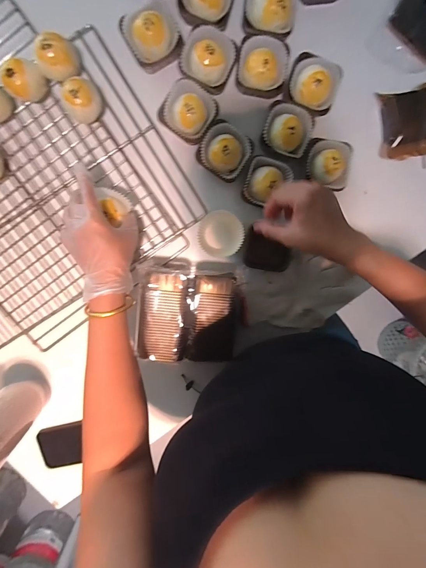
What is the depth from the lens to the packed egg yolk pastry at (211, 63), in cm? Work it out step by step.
Edge pixels: (222, 31), (196, 82)
True size parallel to the image plane: about 8.2 cm
Size in the image = sqrt((222 - 196)^2 + (82 - 31)^2) = 57 px
Focal length: about 290 px
Distance from the camera = focal length * true size / size in the image = 290 * 8.2 / 57 = 41.7 cm
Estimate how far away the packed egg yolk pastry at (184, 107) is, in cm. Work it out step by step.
Edge pixels: (203, 88), (173, 132)
True size parallel to the image plane: about 7.9 cm
Size in the image = sqrt((203 - 173)^2 + (132 - 88)^2) = 53 px
Distance from the camera = focal length * true size / size in the image = 290 * 7.9 / 53 = 43.2 cm
